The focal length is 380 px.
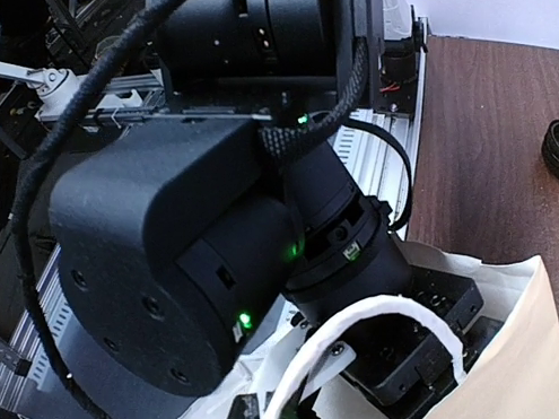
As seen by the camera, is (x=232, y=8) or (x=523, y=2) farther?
(x=523, y=2)

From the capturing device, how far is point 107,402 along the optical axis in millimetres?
443

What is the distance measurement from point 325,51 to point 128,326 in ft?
0.322

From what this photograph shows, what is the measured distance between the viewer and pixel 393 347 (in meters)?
0.149

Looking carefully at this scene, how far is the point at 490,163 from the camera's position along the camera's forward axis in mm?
495

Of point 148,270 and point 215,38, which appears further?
point 215,38

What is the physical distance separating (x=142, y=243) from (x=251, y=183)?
0.040 meters

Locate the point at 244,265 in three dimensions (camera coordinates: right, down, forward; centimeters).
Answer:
(-0.9, 1.4, 9.5)

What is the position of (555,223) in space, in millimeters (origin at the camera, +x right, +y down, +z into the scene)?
(368, 19, 421)

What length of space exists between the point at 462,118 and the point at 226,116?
0.552 m

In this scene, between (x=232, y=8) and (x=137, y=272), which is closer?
(x=137, y=272)

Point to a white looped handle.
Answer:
(391, 311)

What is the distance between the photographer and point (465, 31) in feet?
2.307

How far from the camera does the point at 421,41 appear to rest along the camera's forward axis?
1.759ft

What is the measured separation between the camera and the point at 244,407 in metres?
0.082

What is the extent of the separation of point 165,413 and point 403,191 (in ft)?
1.408

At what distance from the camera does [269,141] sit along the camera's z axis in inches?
4.11

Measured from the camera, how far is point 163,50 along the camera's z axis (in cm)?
13.0
